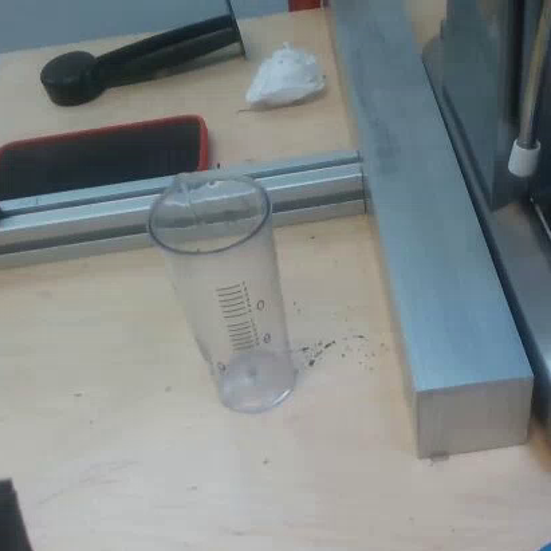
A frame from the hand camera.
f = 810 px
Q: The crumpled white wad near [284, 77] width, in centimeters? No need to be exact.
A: Just about 5 cm.
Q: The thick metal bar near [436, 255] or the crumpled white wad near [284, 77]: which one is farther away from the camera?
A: The crumpled white wad, it's more distant.
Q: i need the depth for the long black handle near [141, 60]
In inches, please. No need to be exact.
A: Maybe 24 in.
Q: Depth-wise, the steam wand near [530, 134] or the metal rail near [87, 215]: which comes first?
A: The steam wand is in front.
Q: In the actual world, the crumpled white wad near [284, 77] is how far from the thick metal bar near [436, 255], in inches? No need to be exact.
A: Around 10 in, point to point.
